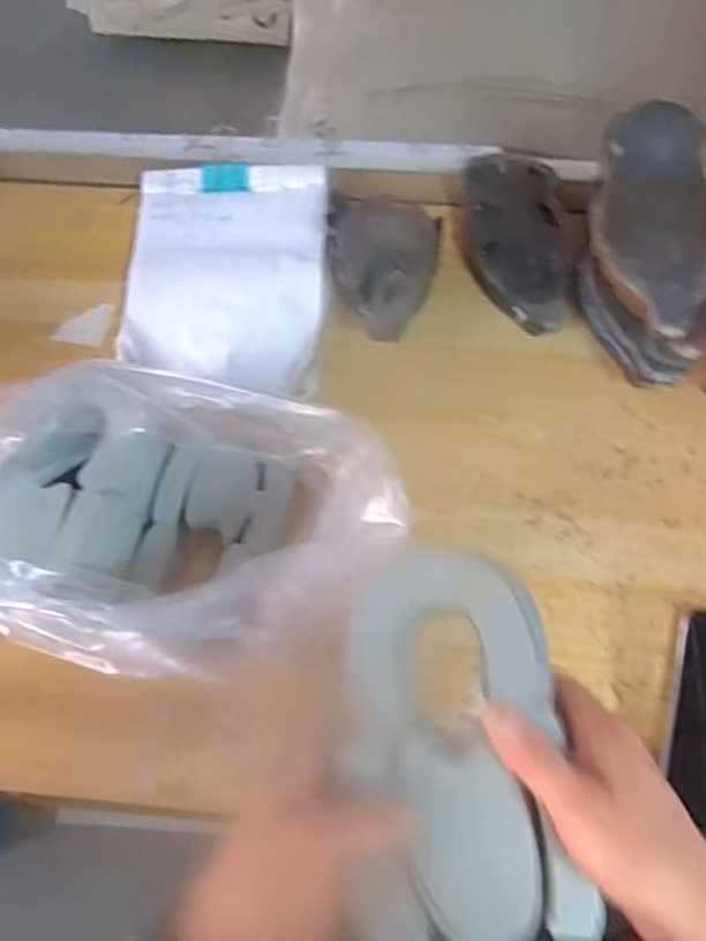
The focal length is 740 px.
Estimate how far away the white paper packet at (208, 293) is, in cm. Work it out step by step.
Edge pixels: (230, 164), (230, 386)
Real size ≈ 22.2 cm
Apparent size = 386 - 164 = 222 px
Depth = focal length × real size / apparent size = 740 × 22.2 / 222 = 74.0 cm
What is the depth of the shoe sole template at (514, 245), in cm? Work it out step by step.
Edge pixels: (525, 156), (525, 332)
Real size ≈ 17.6 cm
Apparent size = 332 - 156 = 176 px
Depth = focal length × real size / apparent size = 740 × 17.6 / 176 = 74.0 cm
